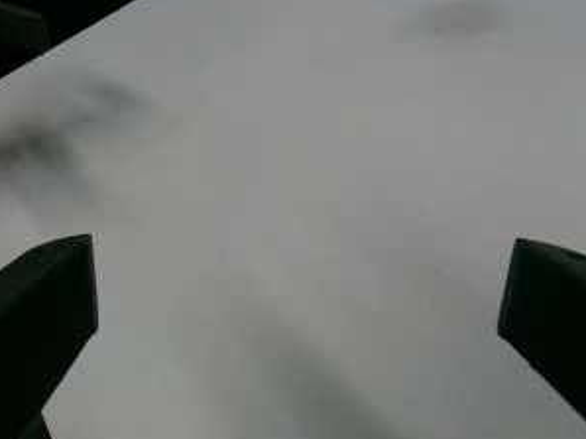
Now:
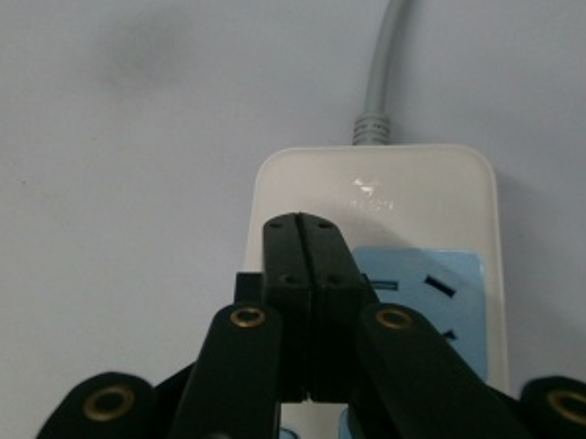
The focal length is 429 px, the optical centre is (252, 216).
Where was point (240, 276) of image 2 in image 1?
on the gripper
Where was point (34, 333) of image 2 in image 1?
[427, 156]
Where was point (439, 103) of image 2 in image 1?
out of view
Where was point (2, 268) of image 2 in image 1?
[378, 127]
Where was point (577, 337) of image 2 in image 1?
out of view
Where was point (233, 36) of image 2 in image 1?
[542, 1]
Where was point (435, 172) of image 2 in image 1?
out of view
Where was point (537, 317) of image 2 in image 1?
out of view
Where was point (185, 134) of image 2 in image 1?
[525, 47]
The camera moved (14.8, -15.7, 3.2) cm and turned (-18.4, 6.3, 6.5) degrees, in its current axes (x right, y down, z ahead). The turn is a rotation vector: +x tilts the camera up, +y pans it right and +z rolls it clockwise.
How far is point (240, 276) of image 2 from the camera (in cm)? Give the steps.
In image 1: it moves with the camera, so can't triangulate
Depth ≈ 9.1 cm
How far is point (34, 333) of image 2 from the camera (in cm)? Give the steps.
In image 1: (427, 156)
Lens distortion: small
Corrected for the turn = (427, 156) rotated by (18.4, -6.3, -6.5) degrees = (373, -10)
Shift in y = -10 − 333 = -343 px
Pixels from centre = -10 − 216 = -226 px
Depth = (focal length × move down − pixels from centre × move ahead) / shift = (429 × (-15.7) − (-226) × 3.2) / (-343) = (-6735.3 − (-723.2)) / (-343) = -6012.1 / (-343) = 17.5 cm
